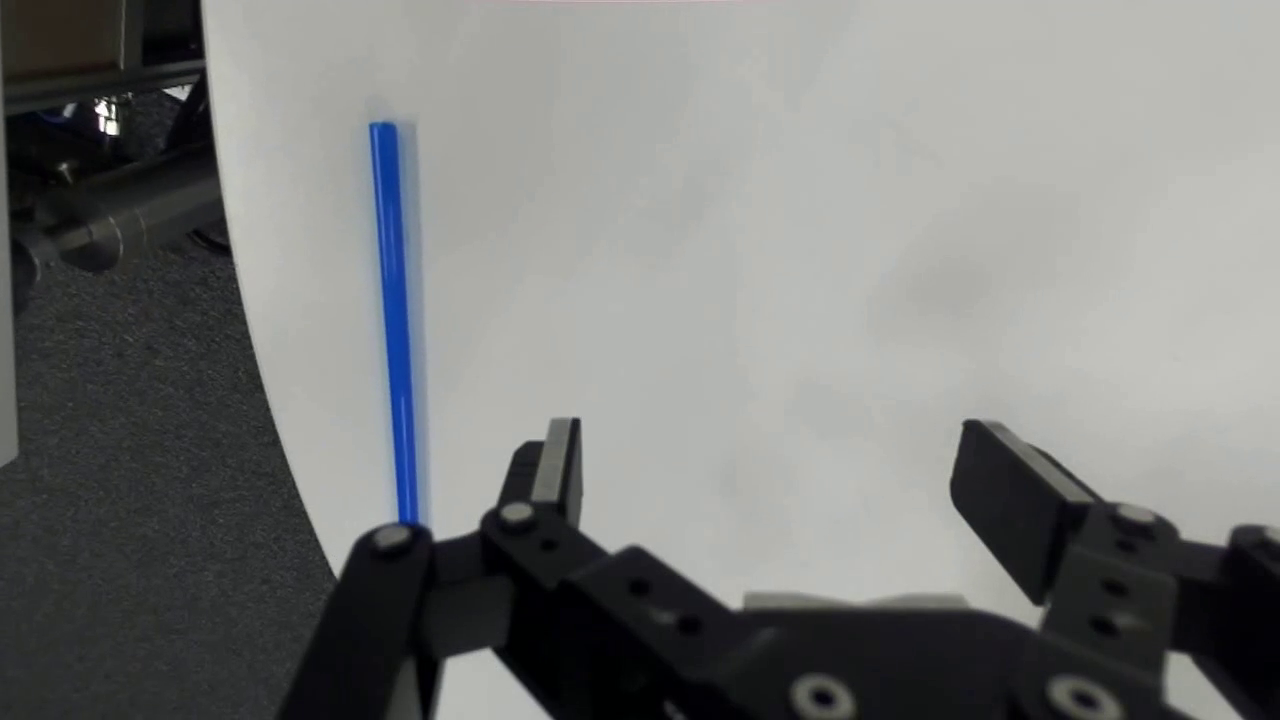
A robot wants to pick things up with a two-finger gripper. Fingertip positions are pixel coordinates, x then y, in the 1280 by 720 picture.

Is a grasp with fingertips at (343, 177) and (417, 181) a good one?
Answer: No

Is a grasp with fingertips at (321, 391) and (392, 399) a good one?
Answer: No

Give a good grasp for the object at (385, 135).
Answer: [[333, 330], [471, 379]]

